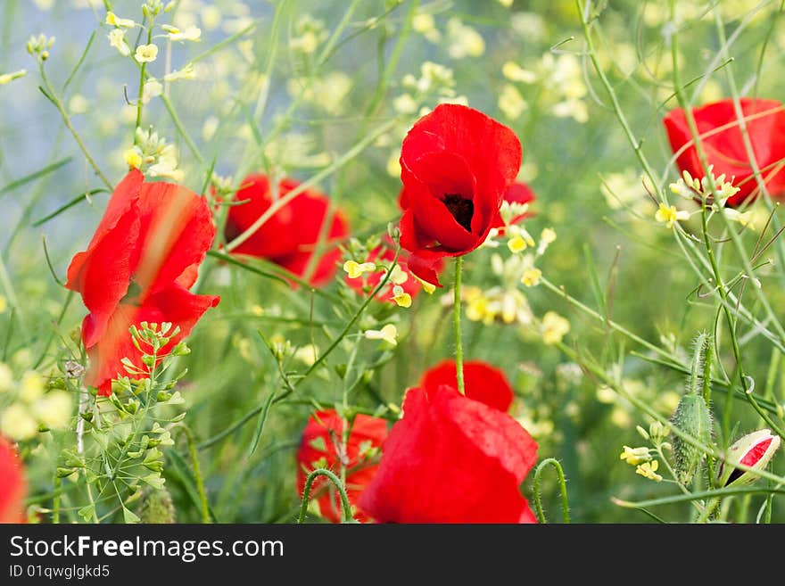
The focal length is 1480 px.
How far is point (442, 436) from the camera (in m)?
0.334
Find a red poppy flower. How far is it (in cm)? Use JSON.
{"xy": [141, 271], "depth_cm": 38.3}
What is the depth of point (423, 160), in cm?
37.5
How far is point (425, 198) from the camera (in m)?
0.372
